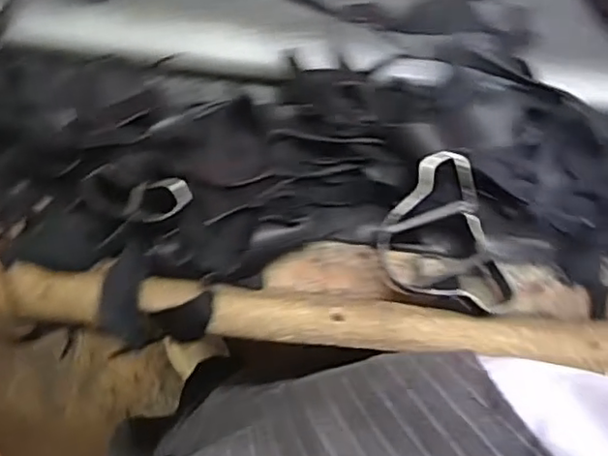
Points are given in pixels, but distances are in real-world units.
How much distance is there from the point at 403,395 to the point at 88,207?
1.024 feet

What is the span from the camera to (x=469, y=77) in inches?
21.35

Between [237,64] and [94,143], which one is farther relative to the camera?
[237,64]

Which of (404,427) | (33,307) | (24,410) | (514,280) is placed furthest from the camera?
(24,410)

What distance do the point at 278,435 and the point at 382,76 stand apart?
339mm

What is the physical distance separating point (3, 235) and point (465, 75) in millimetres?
411

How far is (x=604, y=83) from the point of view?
0.563 m

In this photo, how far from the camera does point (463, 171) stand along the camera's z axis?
0.522m

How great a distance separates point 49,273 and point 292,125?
23.3 centimetres

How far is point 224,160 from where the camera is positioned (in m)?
0.531

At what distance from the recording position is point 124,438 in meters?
0.735

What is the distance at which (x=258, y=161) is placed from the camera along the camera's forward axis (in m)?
0.535

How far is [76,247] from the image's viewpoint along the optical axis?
0.498 m

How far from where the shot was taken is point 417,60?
54.2 centimetres

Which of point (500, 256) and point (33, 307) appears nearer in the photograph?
point (33, 307)

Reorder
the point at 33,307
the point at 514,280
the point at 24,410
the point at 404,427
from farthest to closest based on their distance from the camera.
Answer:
the point at 24,410 → the point at 514,280 → the point at 33,307 → the point at 404,427

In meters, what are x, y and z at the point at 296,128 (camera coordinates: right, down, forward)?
(-0.007, -0.085, 0.542)

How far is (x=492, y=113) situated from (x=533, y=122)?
44mm

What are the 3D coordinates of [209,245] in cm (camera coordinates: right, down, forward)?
(-7.8, 1.5, 52.1)

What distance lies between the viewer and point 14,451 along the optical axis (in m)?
1.298

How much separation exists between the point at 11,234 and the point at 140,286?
13.3 centimetres

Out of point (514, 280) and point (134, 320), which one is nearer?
point (134, 320)

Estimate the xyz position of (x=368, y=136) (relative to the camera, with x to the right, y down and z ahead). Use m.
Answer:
(0.054, -0.078, 0.541)
